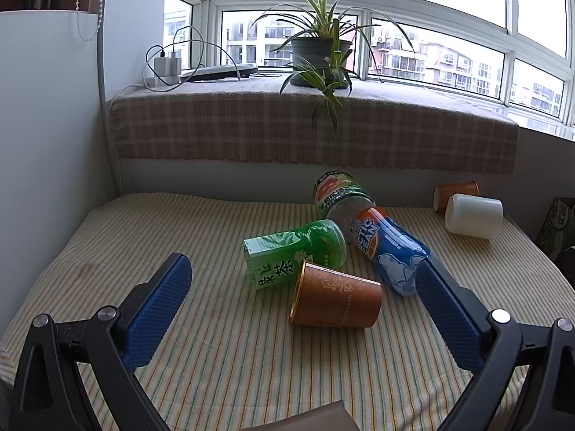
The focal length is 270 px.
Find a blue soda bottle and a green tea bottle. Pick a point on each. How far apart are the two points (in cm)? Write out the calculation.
Blue soda bottle: pixel (388, 250), depth ≈ 31.0 cm
Green tea bottle: pixel (294, 257), depth ≈ 30.0 cm
Offset in the image plane ≈ 11.4 cm
Depth offset = 31.0 − 30.0 = 1.0 cm
Straight-line distance = √(offset in the image plane² + depth offset²) = √(11.4² + 1.0²) = 11.4 cm
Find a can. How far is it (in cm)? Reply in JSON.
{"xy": [338, 191], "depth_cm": 38.5}
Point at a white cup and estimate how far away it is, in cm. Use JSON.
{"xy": [473, 216], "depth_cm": 38.9}
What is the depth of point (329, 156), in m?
0.51
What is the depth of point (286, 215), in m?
0.47
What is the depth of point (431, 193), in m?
0.55
